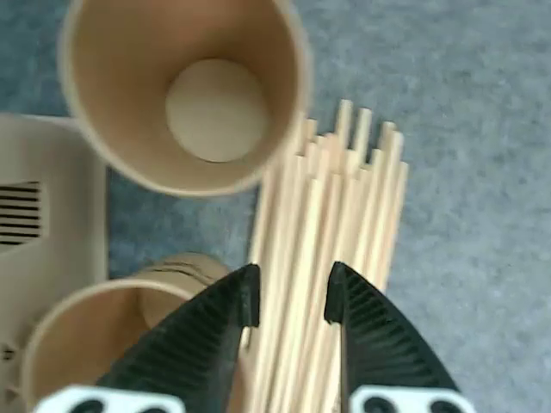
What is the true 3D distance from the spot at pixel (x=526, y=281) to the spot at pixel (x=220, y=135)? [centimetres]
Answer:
Roughly 19.5 centimeters
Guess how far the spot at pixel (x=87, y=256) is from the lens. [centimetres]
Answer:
Roughly 19.8 centimeters
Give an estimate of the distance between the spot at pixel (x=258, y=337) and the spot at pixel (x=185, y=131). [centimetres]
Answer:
Roughly 12.0 centimeters
